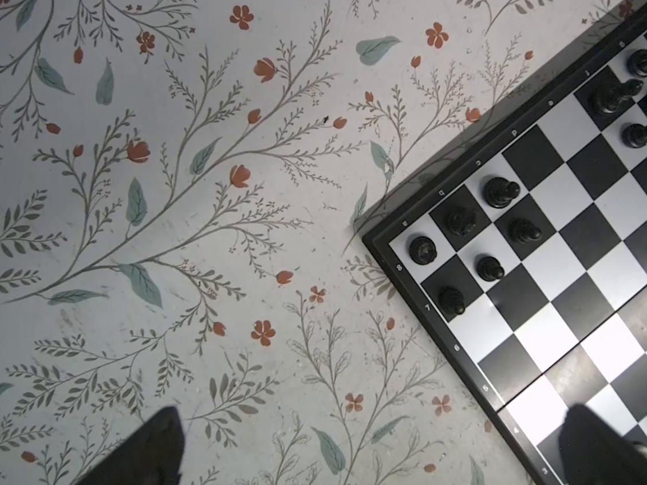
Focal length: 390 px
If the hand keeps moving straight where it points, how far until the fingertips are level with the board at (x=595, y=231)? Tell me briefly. The axial distance from the jaws to the board at (x=595, y=231) is 16.5 centimeters.
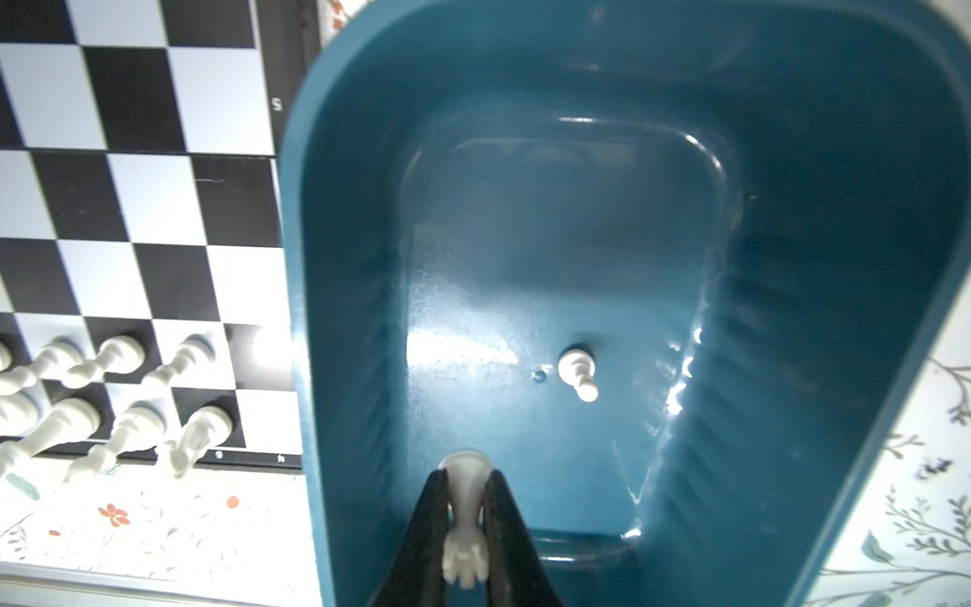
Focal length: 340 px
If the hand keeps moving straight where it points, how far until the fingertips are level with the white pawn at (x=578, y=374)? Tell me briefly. The axial distance from the jaws to the white pawn at (x=578, y=374) is 5.4 centimeters.
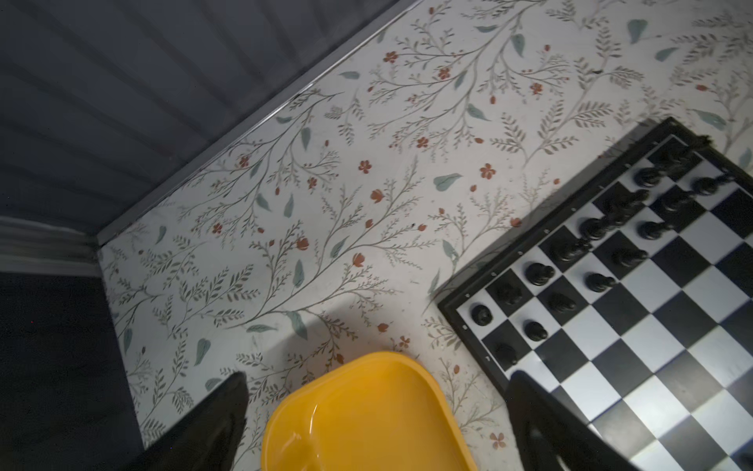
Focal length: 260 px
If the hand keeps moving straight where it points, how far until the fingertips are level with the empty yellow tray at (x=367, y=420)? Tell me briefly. The axial distance from the jaws to the empty yellow tray at (x=367, y=420) is 9.8 centimeters.
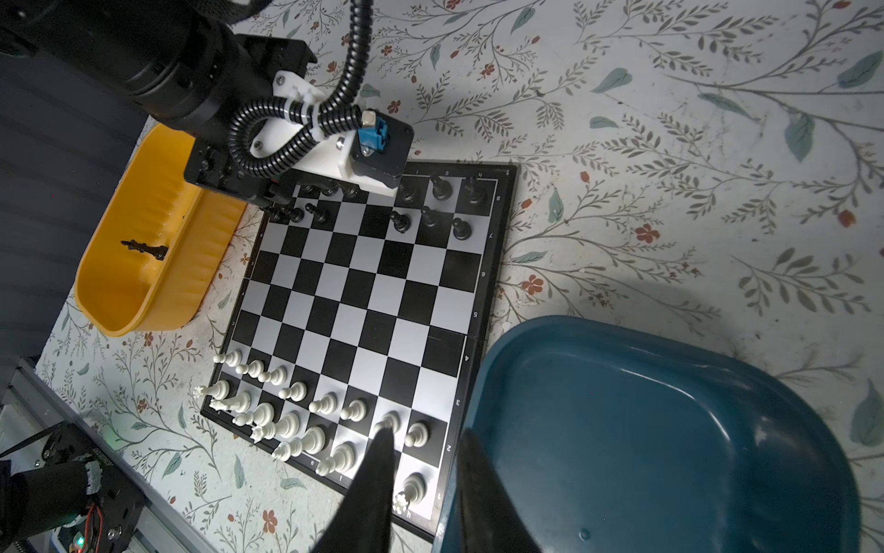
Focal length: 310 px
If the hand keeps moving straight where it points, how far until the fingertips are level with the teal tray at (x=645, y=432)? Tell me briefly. The axial distance from the jaws to the teal tray at (x=645, y=432) is 7.5 centimeters.
